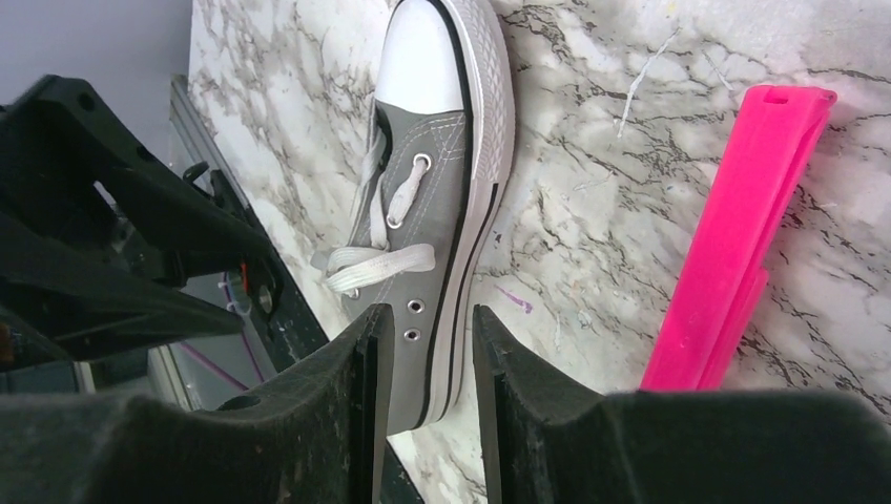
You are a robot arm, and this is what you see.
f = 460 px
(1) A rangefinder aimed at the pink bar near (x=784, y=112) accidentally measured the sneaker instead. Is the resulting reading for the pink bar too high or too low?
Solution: Too high.
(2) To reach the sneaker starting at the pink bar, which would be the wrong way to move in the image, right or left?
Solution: Right.
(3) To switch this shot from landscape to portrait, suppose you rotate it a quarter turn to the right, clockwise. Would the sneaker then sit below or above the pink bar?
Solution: Above.
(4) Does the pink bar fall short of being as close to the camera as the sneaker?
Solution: No.
